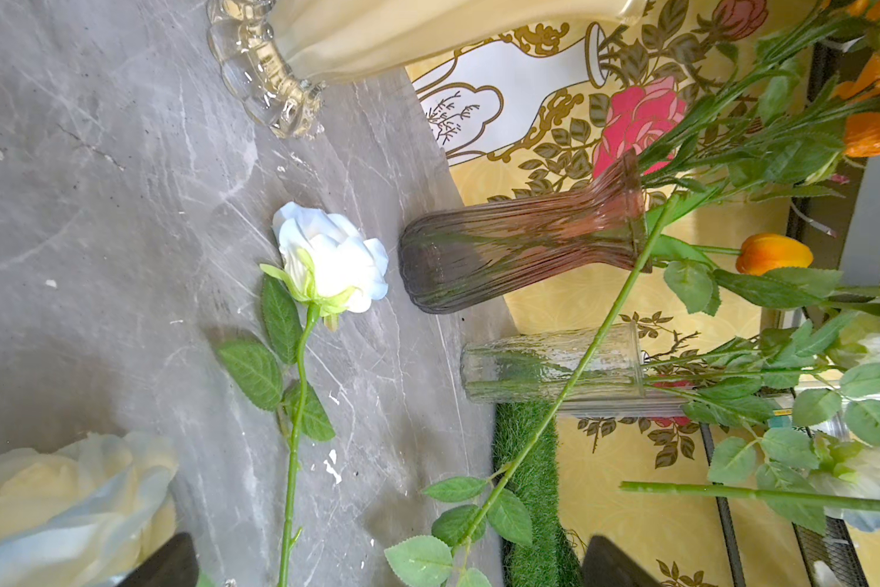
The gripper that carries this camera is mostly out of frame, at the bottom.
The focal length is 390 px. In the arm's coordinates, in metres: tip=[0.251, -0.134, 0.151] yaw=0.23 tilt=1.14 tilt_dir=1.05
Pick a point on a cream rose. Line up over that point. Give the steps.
Cream rose: pixel (17, 528)
Going straight down, the gripper lands at: (163, 515)
Gap right in the image ≈ -0.044 m
Gap up in the image ≈ 0.002 m
Image right, in the arm's axes = (cos(yaw), sin(yaw)) = (cos(0.23), sin(0.23)) = (0.974, 0.228)
Image up, in the arm's axes = (-sin(yaw), cos(yaw)) = (-0.228, 0.974)
Move = gap right × image right + gap up × image up = -0.044 × (0.974, 0.228) + 0.002 × (-0.228, 0.974) = (-0.043, -0.008) m
New position = tip + move = (0.251, -0.134) + (-0.043, -0.008) = (0.208, -0.142) m
Distance to move = √((-0.043)² + (-0.008)²) = 0.044 m
Lined up to begin with (within 0.02 m)? 0.044 ≥ 0.02, so no
